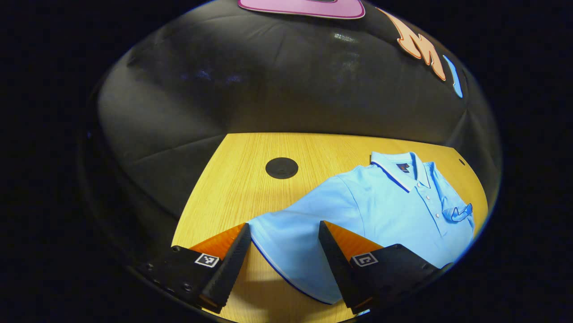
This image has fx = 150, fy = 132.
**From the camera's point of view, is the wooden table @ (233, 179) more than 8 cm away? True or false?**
True

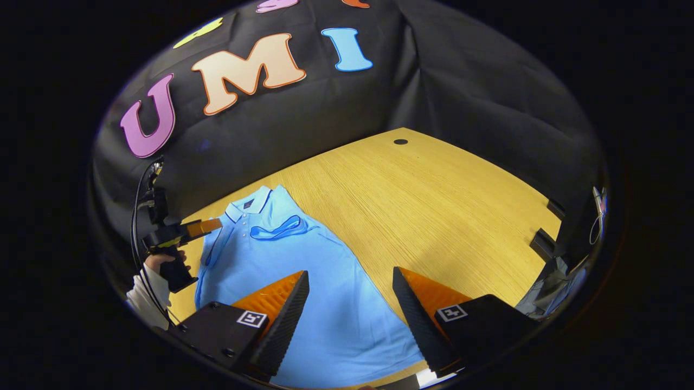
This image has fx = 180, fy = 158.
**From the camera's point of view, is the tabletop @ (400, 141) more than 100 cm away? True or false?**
False

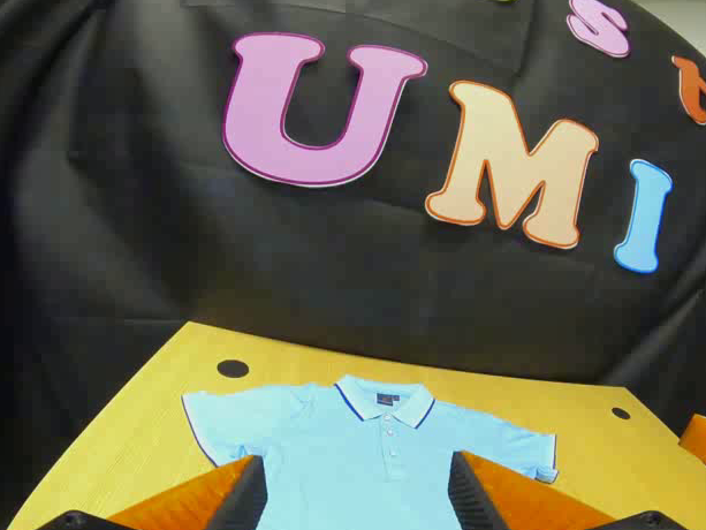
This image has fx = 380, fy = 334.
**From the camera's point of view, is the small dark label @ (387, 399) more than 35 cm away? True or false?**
True

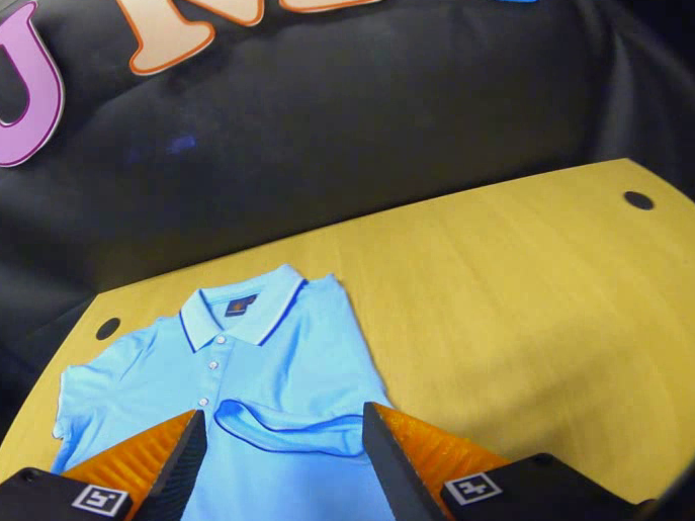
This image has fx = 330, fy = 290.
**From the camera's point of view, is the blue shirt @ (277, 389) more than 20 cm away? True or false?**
True

